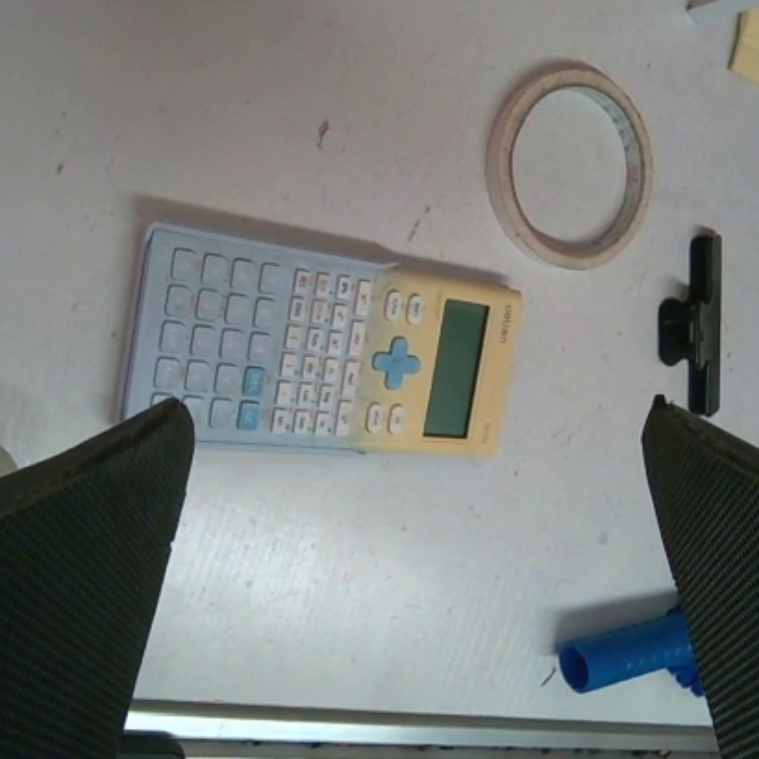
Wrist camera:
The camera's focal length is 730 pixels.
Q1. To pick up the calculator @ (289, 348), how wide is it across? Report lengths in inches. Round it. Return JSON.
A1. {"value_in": 3}

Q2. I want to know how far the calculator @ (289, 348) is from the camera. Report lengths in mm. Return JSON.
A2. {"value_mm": 278}

